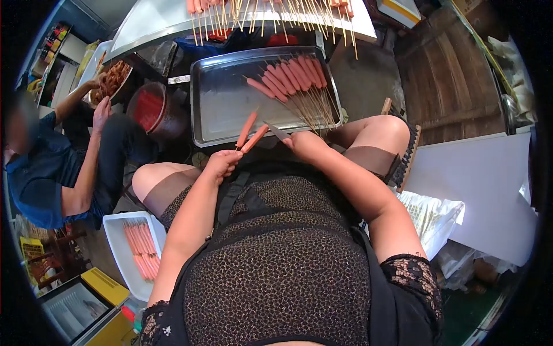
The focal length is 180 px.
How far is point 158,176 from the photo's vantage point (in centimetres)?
38.0

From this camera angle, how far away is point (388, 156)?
375 mm

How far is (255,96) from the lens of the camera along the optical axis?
53.9cm

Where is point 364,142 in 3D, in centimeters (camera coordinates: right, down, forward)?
(24.2, -6.6, 42.8)

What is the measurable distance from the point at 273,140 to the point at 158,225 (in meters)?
0.512

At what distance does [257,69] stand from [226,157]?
31.6 centimetres

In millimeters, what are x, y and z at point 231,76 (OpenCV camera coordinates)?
(-145, -307, 533)

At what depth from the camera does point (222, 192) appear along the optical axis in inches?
17.36

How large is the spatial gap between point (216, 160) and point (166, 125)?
394mm

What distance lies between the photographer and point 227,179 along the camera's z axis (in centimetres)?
50.4

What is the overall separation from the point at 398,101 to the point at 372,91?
202 millimetres

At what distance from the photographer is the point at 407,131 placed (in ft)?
1.203

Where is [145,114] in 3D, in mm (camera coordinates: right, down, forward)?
(-521, -216, 558)

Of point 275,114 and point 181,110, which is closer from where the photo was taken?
point 275,114

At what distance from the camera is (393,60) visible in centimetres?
83.2

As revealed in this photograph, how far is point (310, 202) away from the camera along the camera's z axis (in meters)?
0.350

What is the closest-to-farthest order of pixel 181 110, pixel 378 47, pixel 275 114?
1. pixel 275 114
2. pixel 181 110
3. pixel 378 47

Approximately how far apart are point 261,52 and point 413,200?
0.836 metres

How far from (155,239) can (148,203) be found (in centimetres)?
13.6

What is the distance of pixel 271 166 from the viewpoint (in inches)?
22.41

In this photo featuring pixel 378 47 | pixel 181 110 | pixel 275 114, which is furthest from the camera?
pixel 378 47
